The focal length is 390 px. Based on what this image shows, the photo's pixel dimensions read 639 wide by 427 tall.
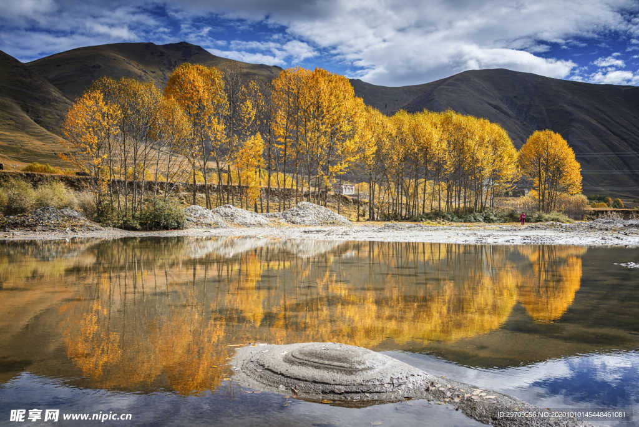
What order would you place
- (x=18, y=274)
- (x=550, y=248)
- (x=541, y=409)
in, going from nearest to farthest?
(x=541, y=409), (x=18, y=274), (x=550, y=248)

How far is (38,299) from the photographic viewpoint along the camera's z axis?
25.0 feet

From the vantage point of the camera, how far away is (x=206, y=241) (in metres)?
20.6

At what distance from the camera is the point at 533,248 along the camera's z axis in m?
17.9

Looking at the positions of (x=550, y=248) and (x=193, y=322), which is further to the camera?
(x=550, y=248)

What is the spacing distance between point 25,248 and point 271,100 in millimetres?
23898

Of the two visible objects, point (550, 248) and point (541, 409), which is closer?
point (541, 409)

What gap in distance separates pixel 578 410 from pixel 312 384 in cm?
237

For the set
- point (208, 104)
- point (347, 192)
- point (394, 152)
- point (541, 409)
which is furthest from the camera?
point (347, 192)

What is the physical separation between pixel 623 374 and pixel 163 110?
31002 millimetres

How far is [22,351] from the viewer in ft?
15.9

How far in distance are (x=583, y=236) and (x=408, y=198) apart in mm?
22481

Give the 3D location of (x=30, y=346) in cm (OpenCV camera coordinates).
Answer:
(-377, 173, 504)

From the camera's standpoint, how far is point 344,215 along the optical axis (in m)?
48.9

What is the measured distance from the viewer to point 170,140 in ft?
99.9

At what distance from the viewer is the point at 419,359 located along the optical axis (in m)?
4.51

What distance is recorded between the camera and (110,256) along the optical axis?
45.3 feet

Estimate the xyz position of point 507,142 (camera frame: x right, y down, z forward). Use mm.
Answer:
(23385, -8881, 47969)

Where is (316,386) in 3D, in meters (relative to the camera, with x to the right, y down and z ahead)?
(-0.03, 1.69, 3.78)

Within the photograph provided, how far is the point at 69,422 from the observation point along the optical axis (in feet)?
10.4

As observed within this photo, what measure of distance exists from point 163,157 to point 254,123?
106 ft

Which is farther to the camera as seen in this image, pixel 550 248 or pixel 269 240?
pixel 269 240

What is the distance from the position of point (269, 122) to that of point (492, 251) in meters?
24.9
